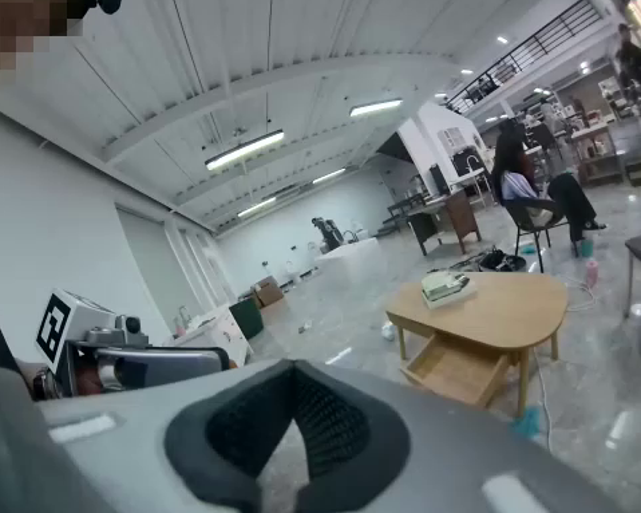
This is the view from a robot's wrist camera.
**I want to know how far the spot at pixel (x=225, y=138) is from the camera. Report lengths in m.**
About 2.51 metres.

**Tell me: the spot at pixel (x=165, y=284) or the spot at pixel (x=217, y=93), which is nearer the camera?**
The spot at pixel (x=217, y=93).

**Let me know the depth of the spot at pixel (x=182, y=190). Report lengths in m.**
About 3.12 metres.

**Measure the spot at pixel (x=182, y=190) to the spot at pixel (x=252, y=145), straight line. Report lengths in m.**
About 1.73 metres.

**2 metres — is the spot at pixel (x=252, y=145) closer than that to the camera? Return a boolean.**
False

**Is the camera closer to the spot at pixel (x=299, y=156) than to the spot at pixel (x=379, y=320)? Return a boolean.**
False

